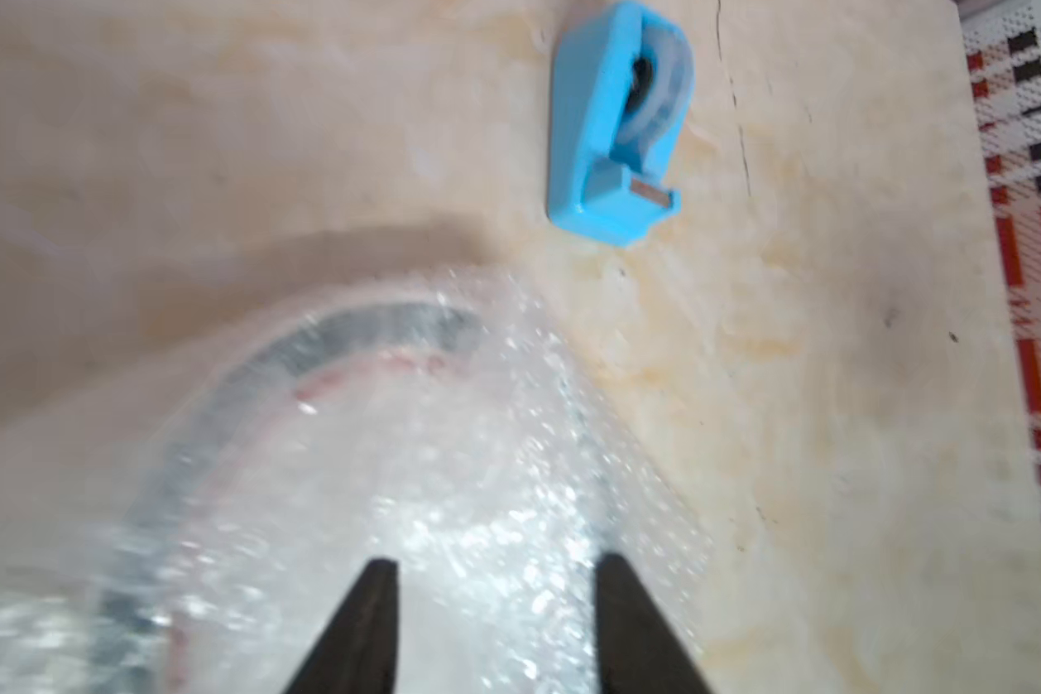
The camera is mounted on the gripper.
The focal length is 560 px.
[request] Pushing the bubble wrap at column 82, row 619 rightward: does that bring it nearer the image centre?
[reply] yes
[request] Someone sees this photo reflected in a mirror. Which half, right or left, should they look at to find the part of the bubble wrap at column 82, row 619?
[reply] right
